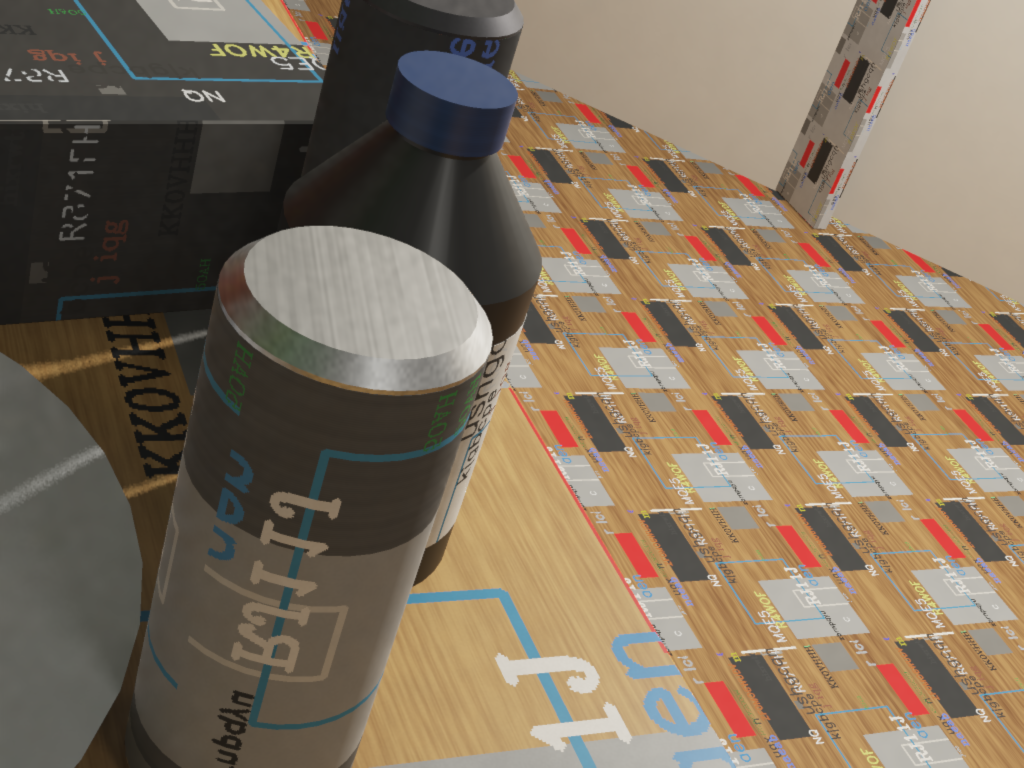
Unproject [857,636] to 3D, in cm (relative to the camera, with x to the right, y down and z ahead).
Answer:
(44.0, 32.1, 187.2)

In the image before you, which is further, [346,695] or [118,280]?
[118,280]

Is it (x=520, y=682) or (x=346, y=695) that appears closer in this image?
(x=346, y=695)

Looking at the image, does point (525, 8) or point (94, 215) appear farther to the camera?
point (525, 8)

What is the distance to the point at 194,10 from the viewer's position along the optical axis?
20.46 inches

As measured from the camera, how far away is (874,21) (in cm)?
271.8

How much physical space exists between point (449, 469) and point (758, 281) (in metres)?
2.383

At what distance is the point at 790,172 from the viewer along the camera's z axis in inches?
115.66

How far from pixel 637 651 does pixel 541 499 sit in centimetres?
6.6

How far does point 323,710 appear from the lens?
30.8cm

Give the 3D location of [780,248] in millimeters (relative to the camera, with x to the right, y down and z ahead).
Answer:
(504, -254, 2762)

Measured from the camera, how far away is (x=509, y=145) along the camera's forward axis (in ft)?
9.165

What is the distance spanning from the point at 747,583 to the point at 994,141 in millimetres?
1277

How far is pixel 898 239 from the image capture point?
2.920 metres

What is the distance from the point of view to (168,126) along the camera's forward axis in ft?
1.466

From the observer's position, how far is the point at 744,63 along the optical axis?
2.900 metres
